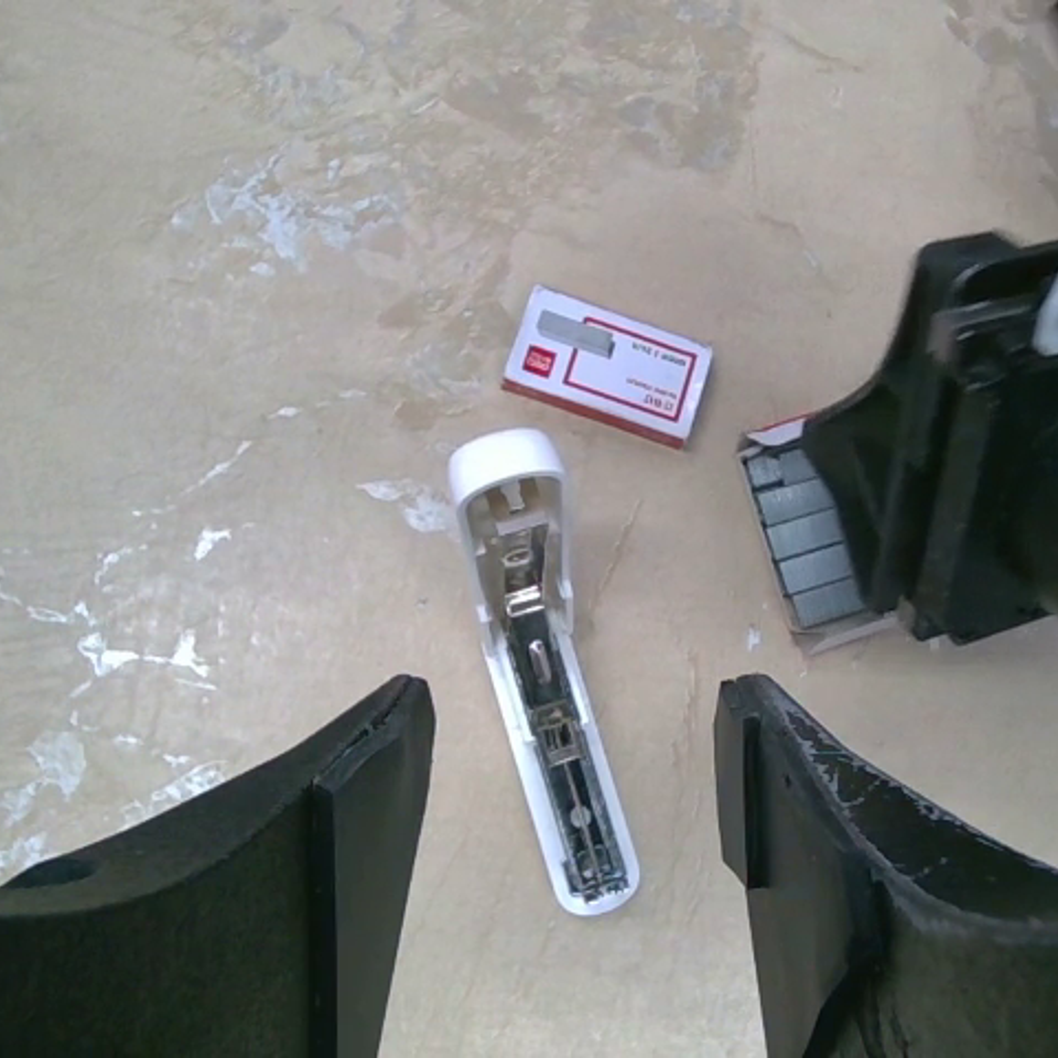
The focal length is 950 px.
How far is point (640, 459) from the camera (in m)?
0.348
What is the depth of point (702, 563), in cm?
34.7
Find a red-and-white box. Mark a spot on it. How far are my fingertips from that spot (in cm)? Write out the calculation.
Where the fingertips would meet: at (585, 698), depth ≈ 14.8 cm
Red-and-white box: at (631, 384), depth ≈ 33.5 cm
Forward = object depth - fingertip depth = 33.5 - 14.8 = 18.7 cm
Right of the fingertips ≈ 0.6 cm
Down from the fingertips ≈ -7.9 cm
Straight-line distance = √(forward² + right² + down²) = √(18.7² + 0.6² + (-7.9)²) = 20.3 cm
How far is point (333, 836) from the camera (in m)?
0.094
